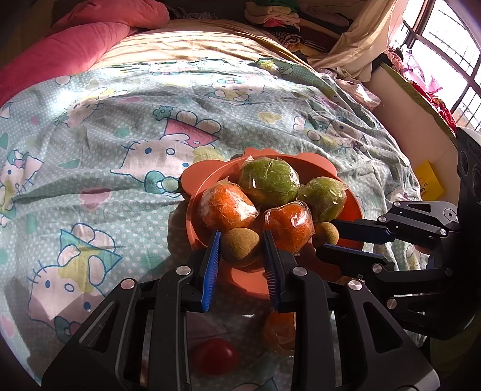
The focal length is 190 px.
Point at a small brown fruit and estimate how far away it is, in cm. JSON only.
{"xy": [239, 247], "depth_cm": 10.6}
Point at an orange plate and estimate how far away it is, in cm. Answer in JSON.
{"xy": [204, 180], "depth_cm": 15.4}
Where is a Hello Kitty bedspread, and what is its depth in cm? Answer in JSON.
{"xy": [120, 135], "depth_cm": 15.9}
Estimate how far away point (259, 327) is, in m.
0.108
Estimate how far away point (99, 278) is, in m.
0.096
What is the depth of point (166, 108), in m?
0.174
